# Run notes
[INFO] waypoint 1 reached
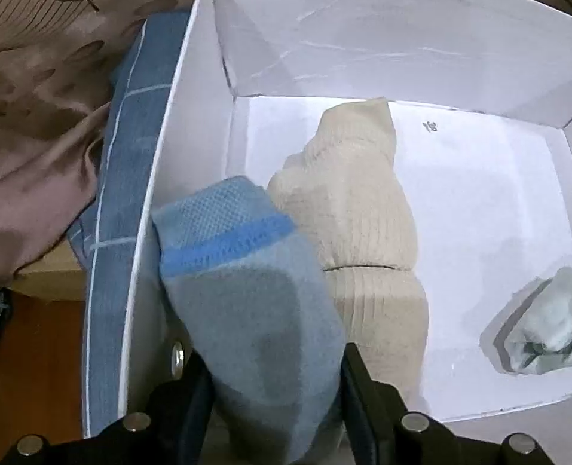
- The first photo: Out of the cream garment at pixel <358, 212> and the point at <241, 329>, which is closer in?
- the point at <241, 329>
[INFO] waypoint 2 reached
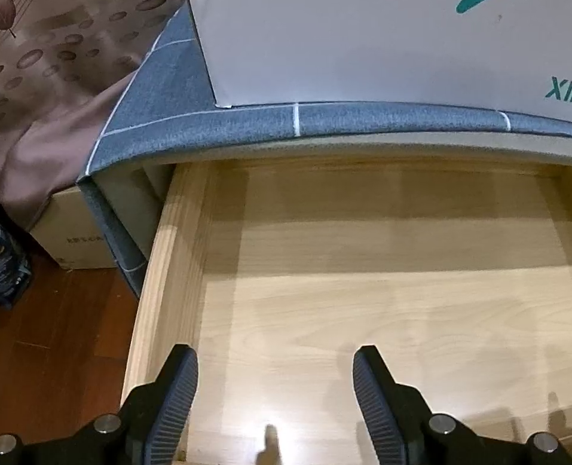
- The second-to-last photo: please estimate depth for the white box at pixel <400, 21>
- about 17.3 centimetres
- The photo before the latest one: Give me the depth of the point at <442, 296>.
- about 19.3 centimetres
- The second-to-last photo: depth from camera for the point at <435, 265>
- about 19.9 centimetres
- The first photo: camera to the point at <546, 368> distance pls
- about 16.0 centimetres
